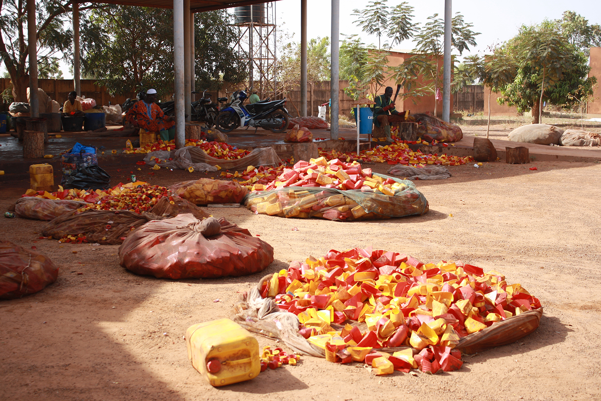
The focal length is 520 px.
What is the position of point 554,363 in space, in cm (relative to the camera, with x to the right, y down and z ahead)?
(129, 82, 265)

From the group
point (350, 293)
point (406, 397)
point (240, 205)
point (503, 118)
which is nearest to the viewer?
point (406, 397)

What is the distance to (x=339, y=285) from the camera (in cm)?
327

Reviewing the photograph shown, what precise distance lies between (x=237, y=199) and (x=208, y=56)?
1473 cm

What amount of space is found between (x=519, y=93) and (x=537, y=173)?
40.3 ft

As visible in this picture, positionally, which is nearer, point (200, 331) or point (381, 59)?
point (200, 331)

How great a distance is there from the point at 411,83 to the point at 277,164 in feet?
41.1

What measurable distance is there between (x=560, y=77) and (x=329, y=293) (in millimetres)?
18216

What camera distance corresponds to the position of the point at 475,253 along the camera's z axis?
15.4ft

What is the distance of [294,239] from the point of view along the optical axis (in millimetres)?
5164

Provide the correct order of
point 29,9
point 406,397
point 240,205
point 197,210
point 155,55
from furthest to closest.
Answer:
point 155,55
point 29,9
point 240,205
point 197,210
point 406,397

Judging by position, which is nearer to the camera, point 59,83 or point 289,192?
point 289,192

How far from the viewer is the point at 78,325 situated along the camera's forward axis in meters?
2.94

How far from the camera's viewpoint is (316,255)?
14.9ft

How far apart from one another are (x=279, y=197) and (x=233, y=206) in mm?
755

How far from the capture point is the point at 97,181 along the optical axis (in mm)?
7078

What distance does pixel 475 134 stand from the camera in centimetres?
1722

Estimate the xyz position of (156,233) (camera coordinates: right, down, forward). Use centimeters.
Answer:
(-114, 26, 413)

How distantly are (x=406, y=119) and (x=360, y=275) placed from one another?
1014 centimetres

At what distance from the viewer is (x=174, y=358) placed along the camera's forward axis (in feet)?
8.54

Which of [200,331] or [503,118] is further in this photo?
[503,118]

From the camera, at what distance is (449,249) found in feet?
15.8

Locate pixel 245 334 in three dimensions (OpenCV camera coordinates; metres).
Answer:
(-0.25, 0.61, 2.39)
